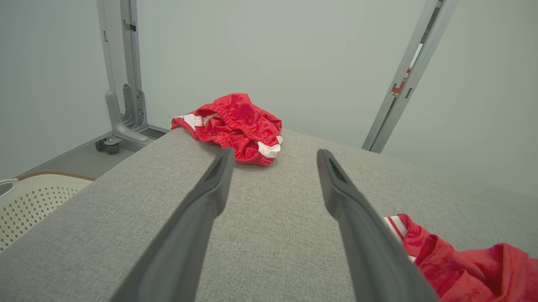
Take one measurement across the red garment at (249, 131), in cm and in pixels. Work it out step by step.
Actual size ~ 16.9 cm
Opposite edges: (200, 107), (280, 147)
Apparent size = sqrt((280 - 200)**2 + (147 - 107)**2) = 89 px
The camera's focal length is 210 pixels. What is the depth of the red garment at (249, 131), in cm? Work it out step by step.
Distance = focal length * actual size / apparent size = 210 * 16.9 / 89 = 39.9 cm
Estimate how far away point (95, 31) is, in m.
0.67
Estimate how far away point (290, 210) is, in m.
0.27
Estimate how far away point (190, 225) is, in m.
0.07
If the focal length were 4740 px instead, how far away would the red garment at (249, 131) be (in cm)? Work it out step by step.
Distance = focal length * actual size / apparent size = 4740 * 16.9 / 89 = 900.1 cm
